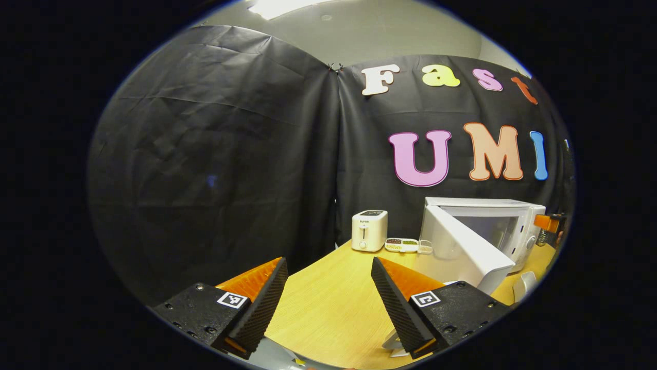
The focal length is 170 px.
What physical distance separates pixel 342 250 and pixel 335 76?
4.255 feet

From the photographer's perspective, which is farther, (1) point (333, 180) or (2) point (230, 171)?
(1) point (333, 180)

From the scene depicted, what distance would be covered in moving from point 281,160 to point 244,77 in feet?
1.39

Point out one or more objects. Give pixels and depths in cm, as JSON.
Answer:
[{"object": "small white toaster", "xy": [368, 230], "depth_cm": 58.5}, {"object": "light wooden table", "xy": [333, 303], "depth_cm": 27.4}]

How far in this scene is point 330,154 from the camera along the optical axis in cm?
86.8

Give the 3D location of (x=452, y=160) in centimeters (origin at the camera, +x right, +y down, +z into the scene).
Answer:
(54.7, -12.6, 56.9)

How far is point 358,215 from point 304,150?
1.270 feet

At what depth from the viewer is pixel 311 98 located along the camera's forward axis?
0.75m

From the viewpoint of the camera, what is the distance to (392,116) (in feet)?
2.49

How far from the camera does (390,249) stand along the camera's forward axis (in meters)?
0.59

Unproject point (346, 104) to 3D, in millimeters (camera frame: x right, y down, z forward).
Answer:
(116, -581, 936)

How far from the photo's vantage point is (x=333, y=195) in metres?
0.89

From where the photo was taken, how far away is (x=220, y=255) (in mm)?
397

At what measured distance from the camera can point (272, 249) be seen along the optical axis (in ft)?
1.81

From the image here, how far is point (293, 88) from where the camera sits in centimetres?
65.0

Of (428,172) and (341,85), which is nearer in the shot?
(428,172)

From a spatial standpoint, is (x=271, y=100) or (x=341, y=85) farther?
(x=341, y=85)

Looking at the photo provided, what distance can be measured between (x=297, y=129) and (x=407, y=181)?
56.8 centimetres
